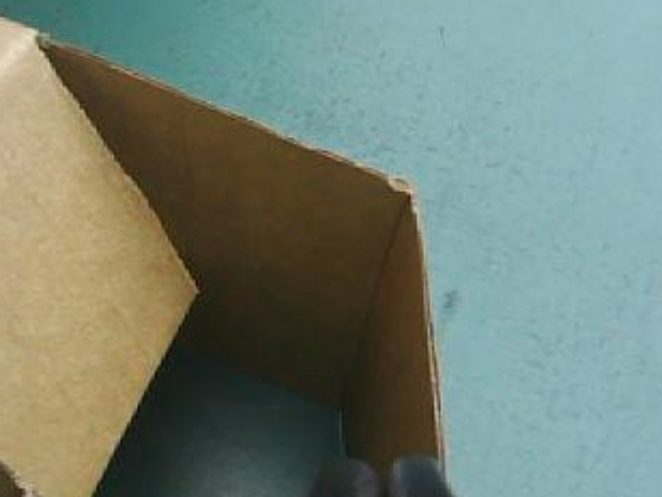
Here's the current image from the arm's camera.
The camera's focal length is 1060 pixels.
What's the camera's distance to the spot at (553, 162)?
Approx. 49.4 centimeters.
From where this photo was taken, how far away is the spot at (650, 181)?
Approx. 49.6 centimeters.
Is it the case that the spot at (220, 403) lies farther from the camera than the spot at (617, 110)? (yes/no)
No.
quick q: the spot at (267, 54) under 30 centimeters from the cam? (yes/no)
No.
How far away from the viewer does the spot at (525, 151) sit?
Approx. 49.5 centimeters.
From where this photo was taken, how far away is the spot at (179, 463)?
Approx. 41.1 centimeters.
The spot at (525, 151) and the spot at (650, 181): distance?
Approx. 6.0 centimeters.
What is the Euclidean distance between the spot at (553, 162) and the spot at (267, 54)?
Approx. 14.4 centimeters.
